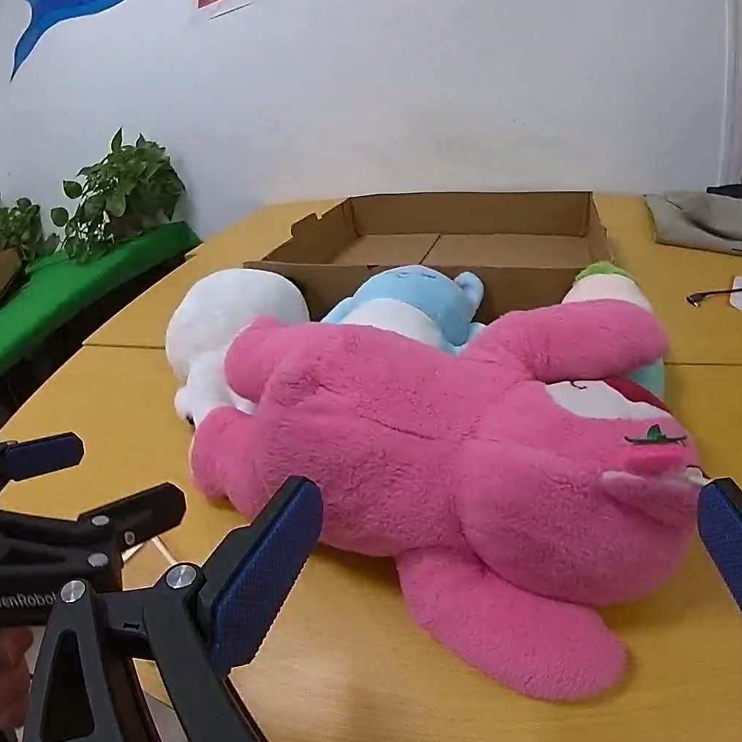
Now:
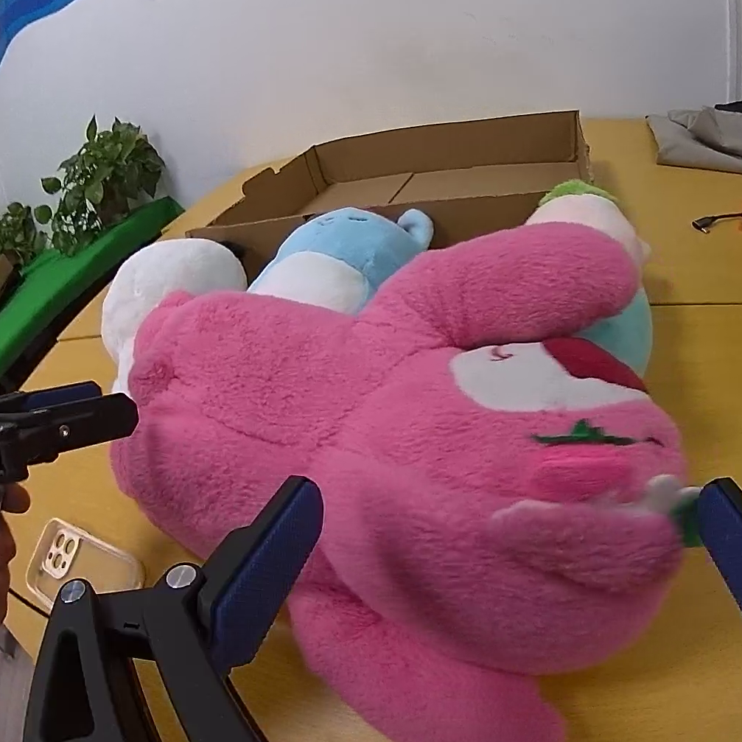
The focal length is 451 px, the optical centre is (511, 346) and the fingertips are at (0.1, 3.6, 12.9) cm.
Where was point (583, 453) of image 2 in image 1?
[650, 448]
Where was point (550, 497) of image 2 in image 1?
[634, 472]
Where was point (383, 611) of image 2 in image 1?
[497, 562]
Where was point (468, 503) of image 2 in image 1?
[586, 470]
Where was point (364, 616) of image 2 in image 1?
[475, 571]
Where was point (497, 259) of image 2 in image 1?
[571, 322]
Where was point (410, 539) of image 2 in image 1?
[544, 495]
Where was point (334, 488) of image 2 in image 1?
[483, 465]
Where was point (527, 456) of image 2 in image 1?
[615, 447]
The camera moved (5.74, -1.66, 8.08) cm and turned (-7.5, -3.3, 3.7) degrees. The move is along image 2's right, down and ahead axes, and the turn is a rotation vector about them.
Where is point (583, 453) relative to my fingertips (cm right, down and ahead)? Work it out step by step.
Match in image 1: (650, 448)
Lens distortion: too large to triangulate
Estimated depth ≈ 11.8 cm
Right of the camera = (x − centre x) × depth / focal length = (583 − 511) × 11.8 / 451 = 1.9 cm
Down from the camera = (y − centre y) × depth / focal length = (453 − 346) × 11.8 / 451 = 2.8 cm
Offset = (right, down, depth) − fingertips = (1.9, 2.8, 11.8) − (0.1, 3.6, 12.9) = (1.8, -0.8, -1.1) cm
Is that point where the fingertips would close? maybe
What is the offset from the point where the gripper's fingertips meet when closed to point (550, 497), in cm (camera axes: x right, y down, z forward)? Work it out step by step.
Match in image 1: (634, 472)
Lens distortion: too large to triangulate
Estimated depth ≈ 11.2 cm
Right of the camera ≈ 1.0 cm
Down from the camera ≈ 3.9 cm
Offset = (right, down, depth) − fingertips = (1.0, 3.9, 11.2) − (0.1, 3.6, 12.9) = (0.9, 0.3, -1.7) cm
Is that point where the fingertips would close? yes
